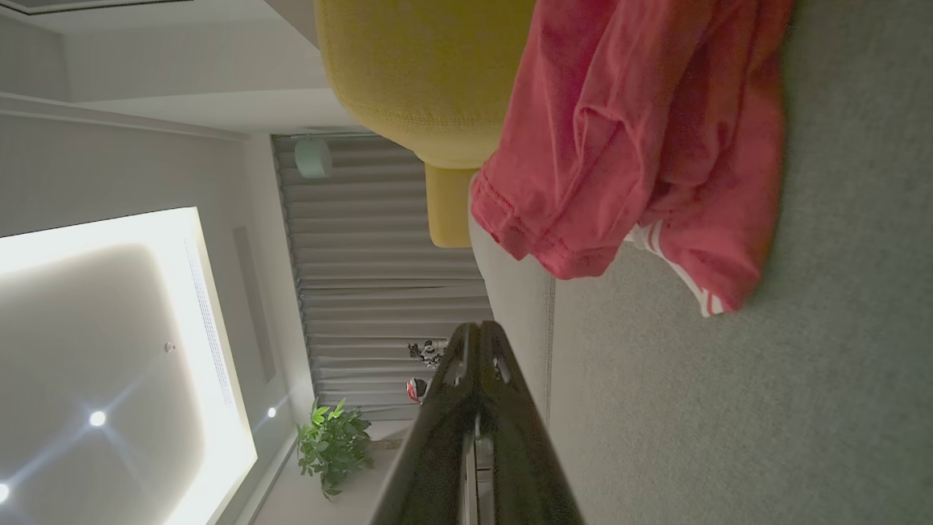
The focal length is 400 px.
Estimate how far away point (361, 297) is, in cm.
405.6
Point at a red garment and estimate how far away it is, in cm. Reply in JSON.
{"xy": [640, 144], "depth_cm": 14.1}
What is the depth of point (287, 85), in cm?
169.3
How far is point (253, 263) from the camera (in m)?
3.784
